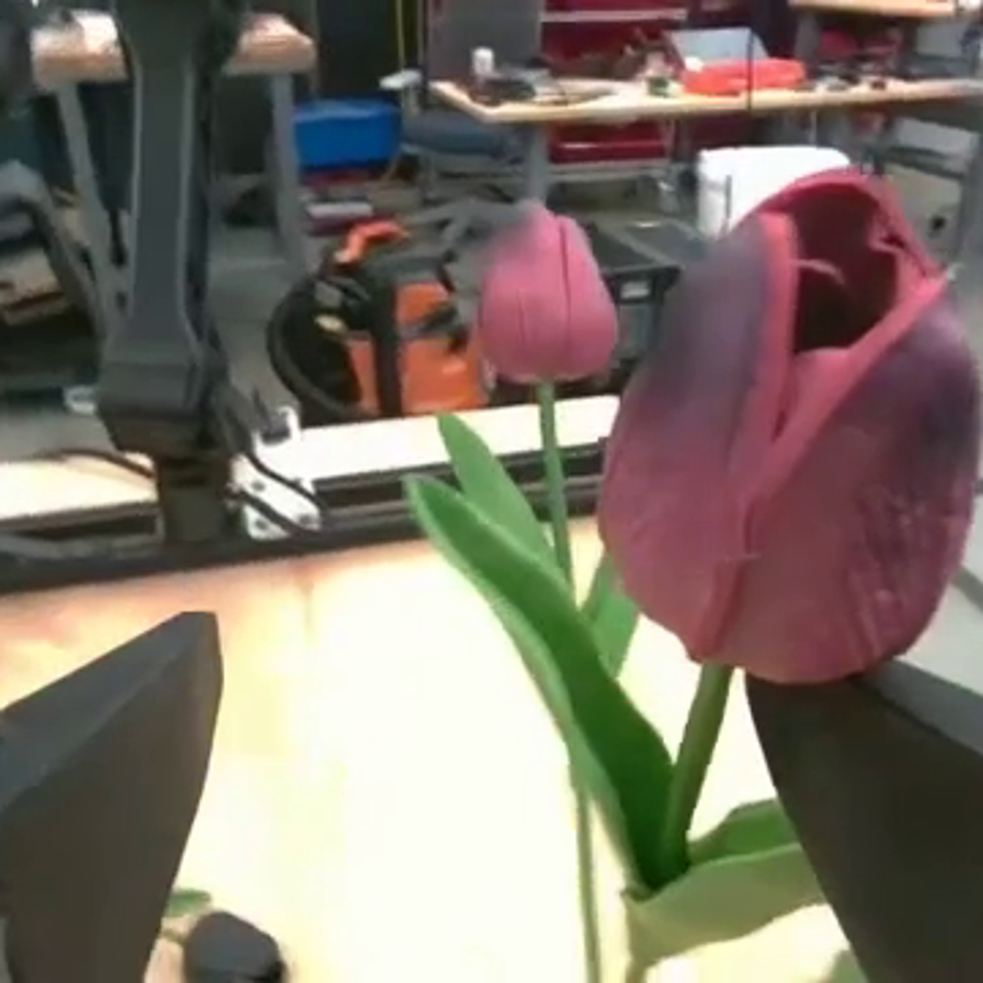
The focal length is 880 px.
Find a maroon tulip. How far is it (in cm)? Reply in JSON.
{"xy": [798, 427], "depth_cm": 7.1}
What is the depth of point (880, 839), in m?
0.081
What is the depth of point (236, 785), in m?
0.457
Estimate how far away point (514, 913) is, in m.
0.394
